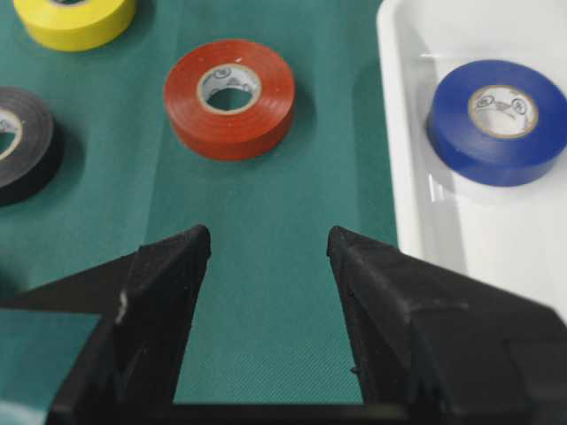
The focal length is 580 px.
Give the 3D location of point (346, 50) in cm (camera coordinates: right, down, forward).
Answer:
(4.2, -10.7, 36.2)

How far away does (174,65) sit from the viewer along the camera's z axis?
14.15 inches

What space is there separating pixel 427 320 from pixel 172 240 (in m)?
0.068

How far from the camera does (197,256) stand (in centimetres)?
14.9

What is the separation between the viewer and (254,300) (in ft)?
0.949

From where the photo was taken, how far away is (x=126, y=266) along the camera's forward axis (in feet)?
0.370

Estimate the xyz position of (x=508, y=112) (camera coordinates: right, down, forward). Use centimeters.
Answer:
(13.3, -6.3, 33.5)

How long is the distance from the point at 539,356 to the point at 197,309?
0.733 ft

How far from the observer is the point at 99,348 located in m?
0.084

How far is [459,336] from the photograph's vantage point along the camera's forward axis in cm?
8.2

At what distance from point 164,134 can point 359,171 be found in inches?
4.52

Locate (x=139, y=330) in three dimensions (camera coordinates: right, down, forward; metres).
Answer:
(-0.024, 0.019, 0.100)

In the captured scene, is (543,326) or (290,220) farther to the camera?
(290,220)

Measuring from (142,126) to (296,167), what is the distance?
9.5cm

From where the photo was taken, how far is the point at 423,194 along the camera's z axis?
31.4 centimetres

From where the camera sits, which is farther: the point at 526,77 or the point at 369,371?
the point at 526,77

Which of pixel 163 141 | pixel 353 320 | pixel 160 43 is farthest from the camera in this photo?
pixel 160 43

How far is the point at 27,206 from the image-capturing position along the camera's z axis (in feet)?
1.036

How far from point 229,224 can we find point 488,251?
0.136 metres

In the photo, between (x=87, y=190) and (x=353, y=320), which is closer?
(x=353, y=320)

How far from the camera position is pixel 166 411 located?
7.7cm

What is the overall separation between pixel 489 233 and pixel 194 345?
163 millimetres

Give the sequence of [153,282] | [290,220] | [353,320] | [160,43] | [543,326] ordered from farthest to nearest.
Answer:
1. [160,43]
2. [290,220]
3. [353,320]
4. [153,282]
5. [543,326]
